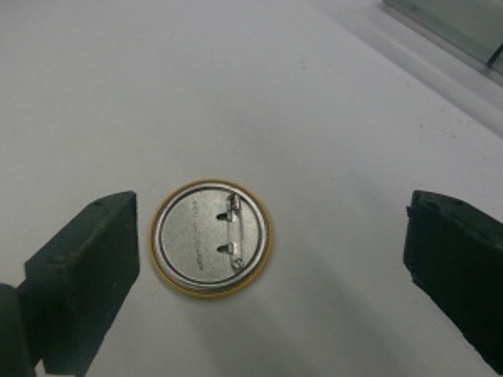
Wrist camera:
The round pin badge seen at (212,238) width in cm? roughly 4.3 cm
